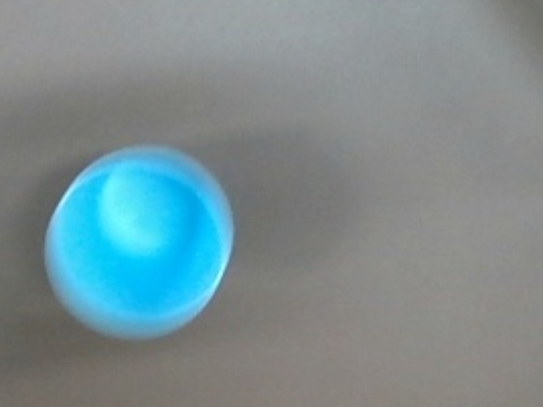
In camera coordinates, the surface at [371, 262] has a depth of 42.6 cm.
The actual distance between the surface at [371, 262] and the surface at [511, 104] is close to 10.4 cm.
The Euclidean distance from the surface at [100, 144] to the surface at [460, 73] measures 18.3 cm.
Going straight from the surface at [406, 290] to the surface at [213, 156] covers 12.7 cm.
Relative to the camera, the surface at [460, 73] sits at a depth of 40.9 cm.
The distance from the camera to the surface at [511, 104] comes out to 41.4 cm.
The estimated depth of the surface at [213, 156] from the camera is 40.7 cm.
